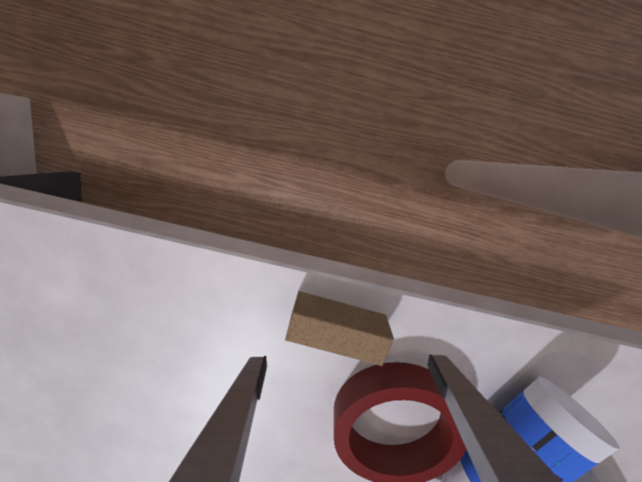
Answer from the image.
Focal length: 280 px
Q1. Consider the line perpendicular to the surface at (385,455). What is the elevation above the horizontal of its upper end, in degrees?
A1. approx. 0 deg

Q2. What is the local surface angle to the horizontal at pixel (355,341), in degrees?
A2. approx. 0 deg

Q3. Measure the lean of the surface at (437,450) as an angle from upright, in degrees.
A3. approx. 0 deg

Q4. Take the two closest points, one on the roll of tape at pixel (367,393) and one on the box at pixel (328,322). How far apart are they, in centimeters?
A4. approx. 2.3 cm

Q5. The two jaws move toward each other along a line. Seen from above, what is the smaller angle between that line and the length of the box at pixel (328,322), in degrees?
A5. approx. 16 deg

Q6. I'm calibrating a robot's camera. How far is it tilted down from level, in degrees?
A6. approx. 72 deg

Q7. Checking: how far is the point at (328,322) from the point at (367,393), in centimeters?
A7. approx. 6.7 cm

